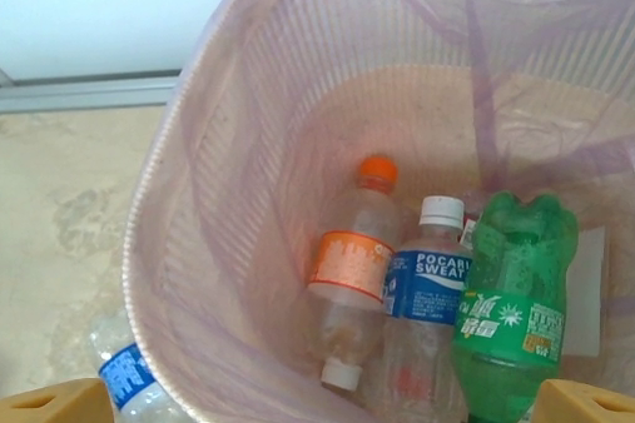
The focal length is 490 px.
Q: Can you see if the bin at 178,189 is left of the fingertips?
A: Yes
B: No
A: A
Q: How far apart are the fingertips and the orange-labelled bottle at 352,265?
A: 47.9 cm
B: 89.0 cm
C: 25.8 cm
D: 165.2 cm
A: C
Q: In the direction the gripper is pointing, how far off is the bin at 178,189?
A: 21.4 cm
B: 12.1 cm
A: B
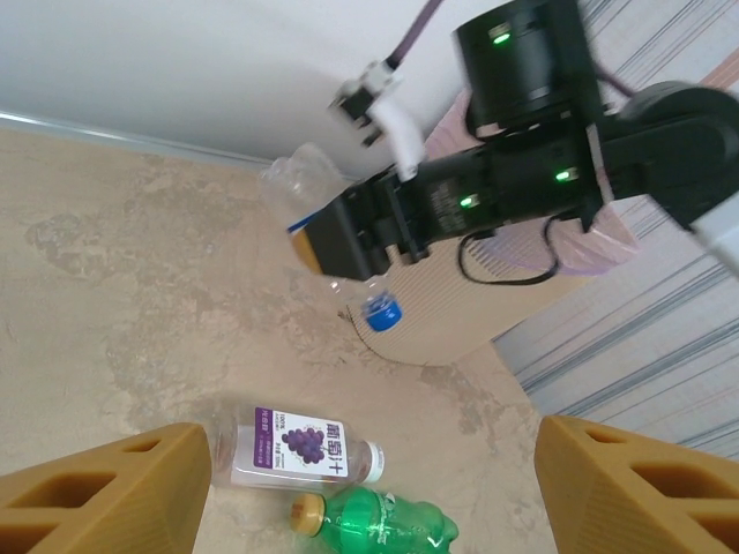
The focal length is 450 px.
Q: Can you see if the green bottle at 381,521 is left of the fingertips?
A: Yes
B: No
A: B
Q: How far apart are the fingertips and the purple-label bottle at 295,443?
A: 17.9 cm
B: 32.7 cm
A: B
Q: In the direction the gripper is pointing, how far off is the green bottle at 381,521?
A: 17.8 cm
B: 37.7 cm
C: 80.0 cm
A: A
